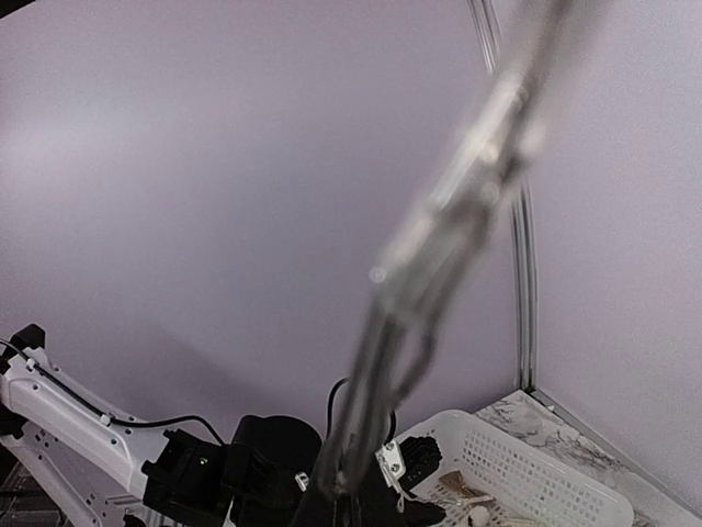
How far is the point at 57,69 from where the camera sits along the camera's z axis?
1.369ft

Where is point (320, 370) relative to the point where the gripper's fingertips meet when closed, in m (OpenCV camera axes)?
(-0.036, 0.132, 0.522)

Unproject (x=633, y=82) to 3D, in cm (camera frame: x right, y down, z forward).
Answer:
(35.8, -21.7, 33.1)

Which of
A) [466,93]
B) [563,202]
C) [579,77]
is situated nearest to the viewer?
[579,77]

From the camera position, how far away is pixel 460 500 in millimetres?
478

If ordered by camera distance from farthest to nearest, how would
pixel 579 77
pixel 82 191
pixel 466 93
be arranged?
1. pixel 466 93
2. pixel 82 191
3. pixel 579 77

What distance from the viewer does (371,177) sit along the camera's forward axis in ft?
1.866

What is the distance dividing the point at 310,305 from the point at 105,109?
441 mm

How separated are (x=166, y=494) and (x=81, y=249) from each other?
15.88 inches

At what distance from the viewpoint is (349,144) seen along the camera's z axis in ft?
1.807

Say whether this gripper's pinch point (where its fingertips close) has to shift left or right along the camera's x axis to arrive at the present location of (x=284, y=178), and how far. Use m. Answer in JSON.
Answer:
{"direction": "left", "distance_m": 0.084}

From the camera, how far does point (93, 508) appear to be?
13.28 inches

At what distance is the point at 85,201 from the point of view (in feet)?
1.552

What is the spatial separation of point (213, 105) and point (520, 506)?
736 millimetres

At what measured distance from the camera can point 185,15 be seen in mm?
451

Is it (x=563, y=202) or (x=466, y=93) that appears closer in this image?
(x=563, y=202)

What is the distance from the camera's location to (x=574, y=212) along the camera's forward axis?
511 mm

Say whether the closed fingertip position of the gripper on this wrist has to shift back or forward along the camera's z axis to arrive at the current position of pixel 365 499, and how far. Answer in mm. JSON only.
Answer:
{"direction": "back", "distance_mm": 30}

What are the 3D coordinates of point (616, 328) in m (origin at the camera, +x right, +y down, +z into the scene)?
(0.416, 0.103, 0.461)

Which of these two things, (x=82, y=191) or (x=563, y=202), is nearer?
(x=82, y=191)

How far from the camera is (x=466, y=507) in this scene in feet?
1.514

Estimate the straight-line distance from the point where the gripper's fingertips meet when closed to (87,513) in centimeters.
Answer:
47.9

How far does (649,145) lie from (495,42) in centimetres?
33.3

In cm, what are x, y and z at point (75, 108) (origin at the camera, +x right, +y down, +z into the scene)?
(-40.0, -22.9, 44.0)

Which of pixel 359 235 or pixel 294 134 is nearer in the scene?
pixel 294 134

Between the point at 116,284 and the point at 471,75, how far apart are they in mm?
672

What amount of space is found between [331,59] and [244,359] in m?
0.486
